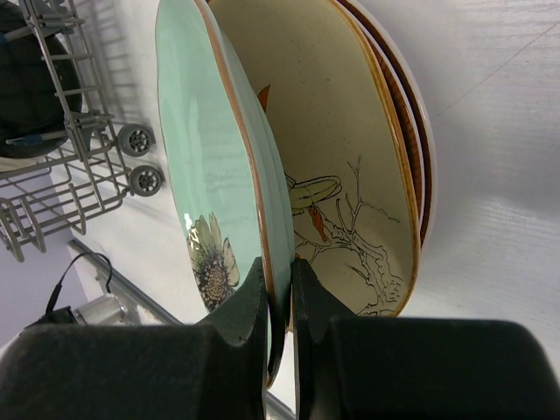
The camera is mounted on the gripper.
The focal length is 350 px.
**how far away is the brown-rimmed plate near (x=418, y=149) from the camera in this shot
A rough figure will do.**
13cm.

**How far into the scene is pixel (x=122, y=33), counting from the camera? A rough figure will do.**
34cm.

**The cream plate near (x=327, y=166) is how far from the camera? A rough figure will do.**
18cm.

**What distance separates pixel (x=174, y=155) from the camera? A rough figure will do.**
24cm.

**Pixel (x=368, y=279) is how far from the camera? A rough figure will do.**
17cm.

